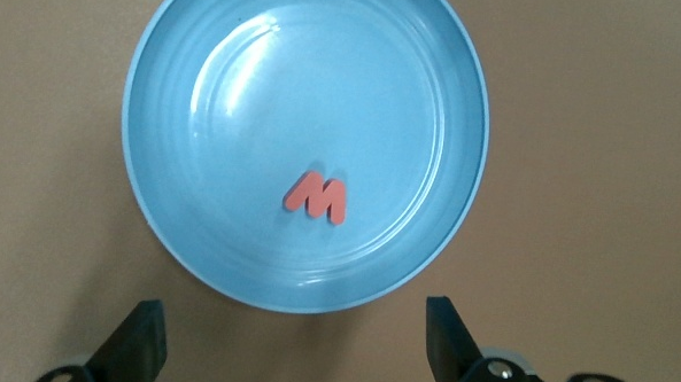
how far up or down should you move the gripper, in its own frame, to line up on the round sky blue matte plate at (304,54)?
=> up by 3.9 inches
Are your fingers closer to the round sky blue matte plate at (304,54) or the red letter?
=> red letter
